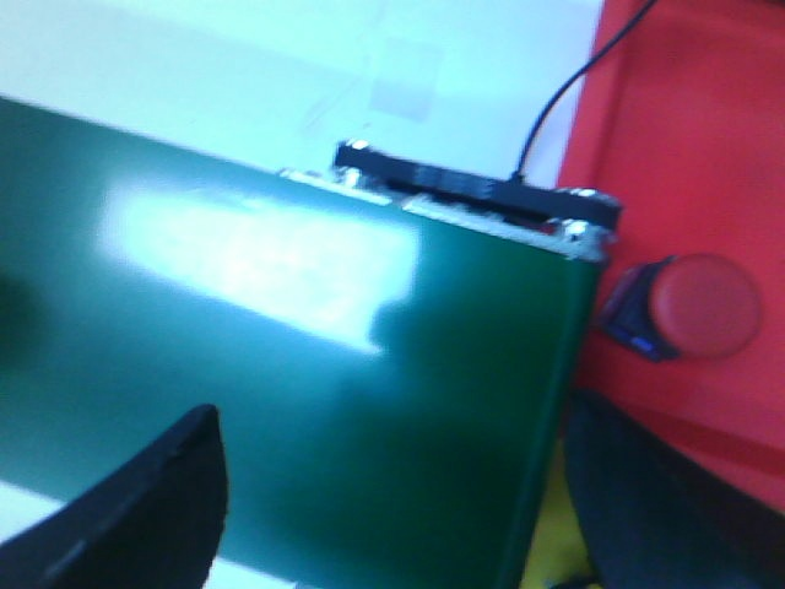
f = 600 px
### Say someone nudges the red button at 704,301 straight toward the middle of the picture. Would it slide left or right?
Left.

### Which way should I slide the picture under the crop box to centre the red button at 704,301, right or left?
Left.

